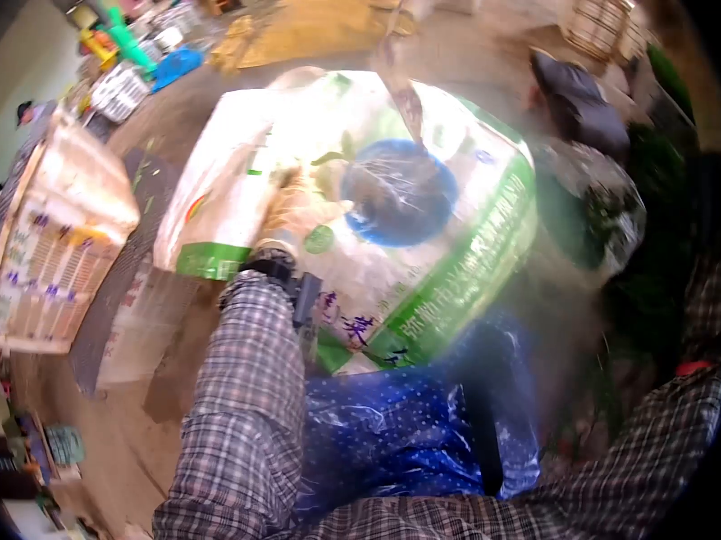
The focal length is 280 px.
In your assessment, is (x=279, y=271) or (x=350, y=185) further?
(x=350, y=185)

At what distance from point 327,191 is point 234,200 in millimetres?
157

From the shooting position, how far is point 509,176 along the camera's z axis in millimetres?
395

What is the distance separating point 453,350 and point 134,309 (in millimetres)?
805

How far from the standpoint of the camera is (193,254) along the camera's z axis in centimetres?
36.4

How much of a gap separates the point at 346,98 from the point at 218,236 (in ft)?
1.06

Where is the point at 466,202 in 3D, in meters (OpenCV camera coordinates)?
(0.159, -0.097, 0.379)

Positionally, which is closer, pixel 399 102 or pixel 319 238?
pixel 399 102

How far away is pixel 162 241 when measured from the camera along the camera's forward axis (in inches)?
18.60

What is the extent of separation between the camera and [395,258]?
38.3cm

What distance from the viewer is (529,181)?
0.41m

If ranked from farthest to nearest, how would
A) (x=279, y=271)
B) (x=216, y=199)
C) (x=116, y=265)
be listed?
(x=116, y=265) → (x=216, y=199) → (x=279, y=271)

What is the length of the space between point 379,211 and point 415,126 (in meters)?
0.16

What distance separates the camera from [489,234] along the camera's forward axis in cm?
37.6

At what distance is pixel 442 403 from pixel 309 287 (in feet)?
0.79

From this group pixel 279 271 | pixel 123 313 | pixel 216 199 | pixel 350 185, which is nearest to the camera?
pixel 279 271

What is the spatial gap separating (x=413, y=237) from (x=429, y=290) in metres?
0.08

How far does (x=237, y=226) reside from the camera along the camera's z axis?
35.3cm

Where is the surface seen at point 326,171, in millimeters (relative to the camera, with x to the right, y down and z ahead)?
(-56, -168, 448)

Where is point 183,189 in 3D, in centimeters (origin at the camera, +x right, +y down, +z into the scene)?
(-41.6, -18.6, 53.5)

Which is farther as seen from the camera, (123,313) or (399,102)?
(123,313)

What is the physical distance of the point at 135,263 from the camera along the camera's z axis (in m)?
0.51

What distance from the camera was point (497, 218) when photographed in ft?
1.25
